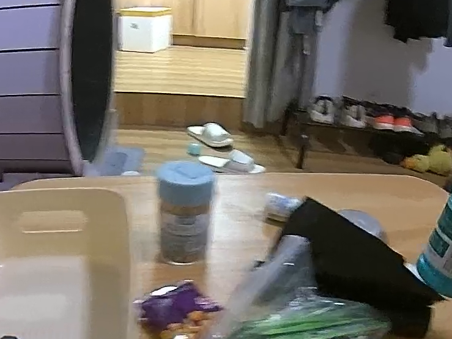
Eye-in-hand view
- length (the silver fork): not found
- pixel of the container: (35,288)
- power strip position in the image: not in this picture
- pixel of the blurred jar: (185,215)
